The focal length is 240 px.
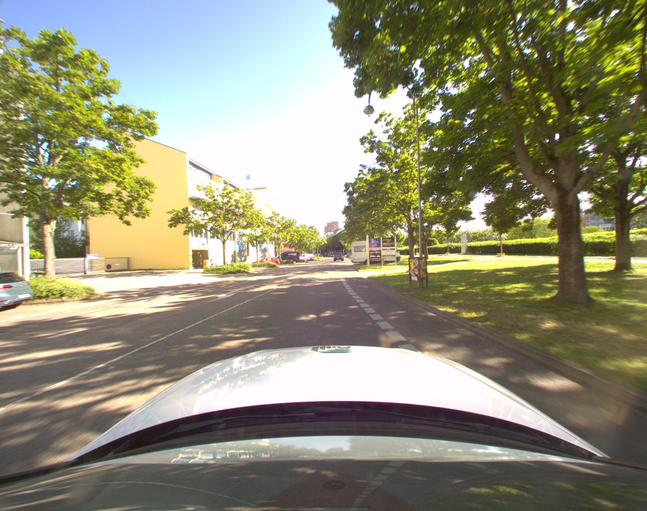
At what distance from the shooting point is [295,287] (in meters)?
11.5

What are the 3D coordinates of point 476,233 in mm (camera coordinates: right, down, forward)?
(36919, -5056, 60326)

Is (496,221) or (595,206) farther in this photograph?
(595,206)

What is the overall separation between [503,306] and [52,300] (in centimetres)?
1655

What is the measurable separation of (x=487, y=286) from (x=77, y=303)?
16635 millimetres

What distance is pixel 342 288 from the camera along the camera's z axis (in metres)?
10.8

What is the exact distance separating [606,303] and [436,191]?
20.2 ft

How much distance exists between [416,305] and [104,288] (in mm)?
17674

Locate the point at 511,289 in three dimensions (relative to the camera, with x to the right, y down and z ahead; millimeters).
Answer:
(6378, 1201, 8424)

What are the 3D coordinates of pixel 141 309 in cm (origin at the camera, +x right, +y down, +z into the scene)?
(-626, 184, 812)

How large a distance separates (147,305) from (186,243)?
24111 millimetres

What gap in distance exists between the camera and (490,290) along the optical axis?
27.9ft

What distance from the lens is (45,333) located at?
18.7 feet

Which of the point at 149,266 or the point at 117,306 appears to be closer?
the point at 117,306

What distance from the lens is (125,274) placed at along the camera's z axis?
24.5 meters

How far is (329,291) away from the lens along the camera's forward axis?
10.2m

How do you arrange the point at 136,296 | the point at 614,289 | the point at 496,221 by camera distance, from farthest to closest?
the point at 496,221
the point at 136,296
the point at 614,289

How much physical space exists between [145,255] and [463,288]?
1407 inches

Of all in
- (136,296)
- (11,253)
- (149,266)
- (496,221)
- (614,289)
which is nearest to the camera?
(614,289)

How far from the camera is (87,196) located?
40.1 feet

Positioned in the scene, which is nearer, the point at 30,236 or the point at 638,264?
the point at 638,264

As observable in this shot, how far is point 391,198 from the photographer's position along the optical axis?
48.8 ft

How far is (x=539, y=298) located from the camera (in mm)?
6421
